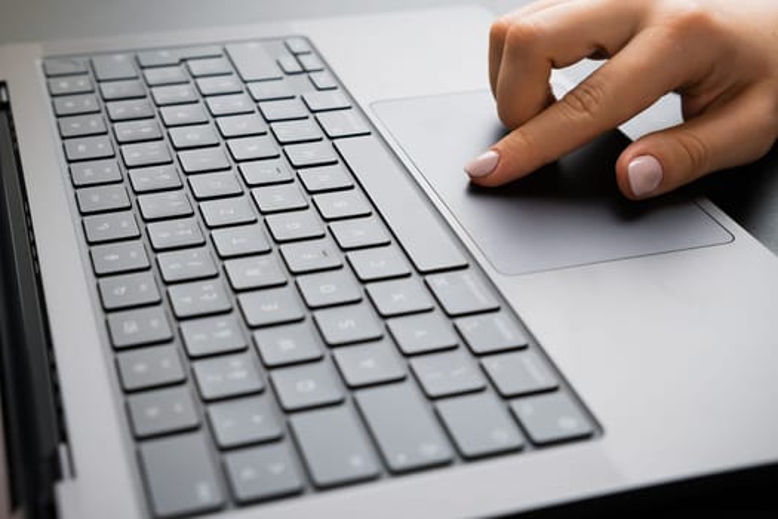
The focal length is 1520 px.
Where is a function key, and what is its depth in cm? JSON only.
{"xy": [552, 418], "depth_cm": 42.9}
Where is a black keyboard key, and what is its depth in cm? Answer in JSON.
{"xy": [402, 205], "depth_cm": 52.4}
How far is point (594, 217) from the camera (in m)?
0.52
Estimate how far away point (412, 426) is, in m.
0.42
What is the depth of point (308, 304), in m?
0.47
